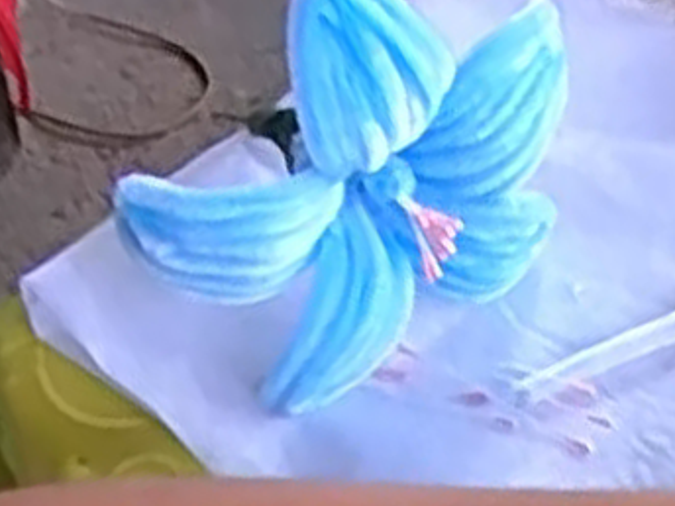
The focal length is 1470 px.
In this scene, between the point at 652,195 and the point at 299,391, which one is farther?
the point at 652,195

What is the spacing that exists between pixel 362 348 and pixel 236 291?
0.038 meters

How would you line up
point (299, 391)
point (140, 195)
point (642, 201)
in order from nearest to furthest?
1. point (140, 195)
2. point (299, 391)
3. point (642, 201)

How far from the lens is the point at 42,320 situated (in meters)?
0.366

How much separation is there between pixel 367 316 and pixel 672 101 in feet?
0.457

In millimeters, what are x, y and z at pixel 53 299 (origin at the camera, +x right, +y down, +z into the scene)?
(-68, 11, 363)

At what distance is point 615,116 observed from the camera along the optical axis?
1.400ft

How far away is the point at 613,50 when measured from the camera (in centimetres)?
45.5

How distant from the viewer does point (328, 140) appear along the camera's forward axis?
0.312 meters

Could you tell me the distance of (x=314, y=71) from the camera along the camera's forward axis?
1.001 ft

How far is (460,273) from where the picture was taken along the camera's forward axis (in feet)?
1.192

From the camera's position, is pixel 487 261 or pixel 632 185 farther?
pixel 632 185

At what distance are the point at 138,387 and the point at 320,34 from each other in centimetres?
10.3

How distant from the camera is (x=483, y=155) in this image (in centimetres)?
34.5

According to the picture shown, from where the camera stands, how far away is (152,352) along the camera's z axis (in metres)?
0.363

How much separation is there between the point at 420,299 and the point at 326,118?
0.081 meters

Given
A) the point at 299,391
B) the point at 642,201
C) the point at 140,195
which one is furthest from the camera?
the point at 642,201

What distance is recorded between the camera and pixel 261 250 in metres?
0.322

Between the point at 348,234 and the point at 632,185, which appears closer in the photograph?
the point at 348,234

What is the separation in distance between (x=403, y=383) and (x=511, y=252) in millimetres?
42

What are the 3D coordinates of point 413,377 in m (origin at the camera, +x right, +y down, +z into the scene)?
(0.019, 0.031, 0.365)

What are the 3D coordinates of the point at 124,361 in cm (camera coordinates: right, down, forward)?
(-5.1, 2.6, 36.1)

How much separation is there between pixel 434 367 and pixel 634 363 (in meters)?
0.049
